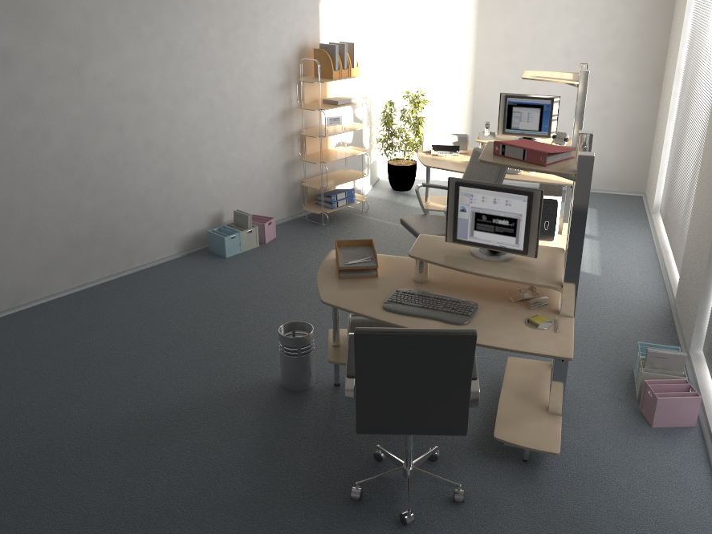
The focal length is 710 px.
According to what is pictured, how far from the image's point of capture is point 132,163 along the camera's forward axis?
5.69 meters

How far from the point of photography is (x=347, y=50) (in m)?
6.71

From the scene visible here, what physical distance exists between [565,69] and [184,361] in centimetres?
517

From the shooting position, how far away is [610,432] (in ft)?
12.8

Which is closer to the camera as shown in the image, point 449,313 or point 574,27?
point 449,313

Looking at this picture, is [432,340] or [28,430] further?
[28,430]

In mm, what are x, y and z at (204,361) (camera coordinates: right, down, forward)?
(-981, 610, 4631)

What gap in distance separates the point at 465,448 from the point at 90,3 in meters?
4.01

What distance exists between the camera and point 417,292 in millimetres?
3810

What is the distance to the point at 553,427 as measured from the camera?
3.71 m

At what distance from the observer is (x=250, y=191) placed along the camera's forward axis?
6664mm

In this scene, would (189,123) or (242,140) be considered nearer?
(189,123)

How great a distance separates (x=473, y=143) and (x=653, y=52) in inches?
81.8

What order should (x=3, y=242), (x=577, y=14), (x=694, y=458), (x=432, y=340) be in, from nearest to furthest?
(x=432, y=340) → (x=694, y=458) → (x=3, y=242) → (x=577, y=14)

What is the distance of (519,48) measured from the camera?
297 inches

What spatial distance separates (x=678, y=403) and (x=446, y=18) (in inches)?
203

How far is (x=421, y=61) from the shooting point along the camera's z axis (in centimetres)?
790

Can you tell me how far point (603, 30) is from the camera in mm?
7252

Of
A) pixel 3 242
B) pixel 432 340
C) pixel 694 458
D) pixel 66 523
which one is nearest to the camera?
pixel 432 340

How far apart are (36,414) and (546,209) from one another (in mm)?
4137

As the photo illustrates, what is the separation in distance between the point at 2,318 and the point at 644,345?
4431mm

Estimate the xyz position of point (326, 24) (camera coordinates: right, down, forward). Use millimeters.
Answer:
(-284, -2321, 6789)

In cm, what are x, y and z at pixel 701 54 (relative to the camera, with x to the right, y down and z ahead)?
(278, -171, 565)
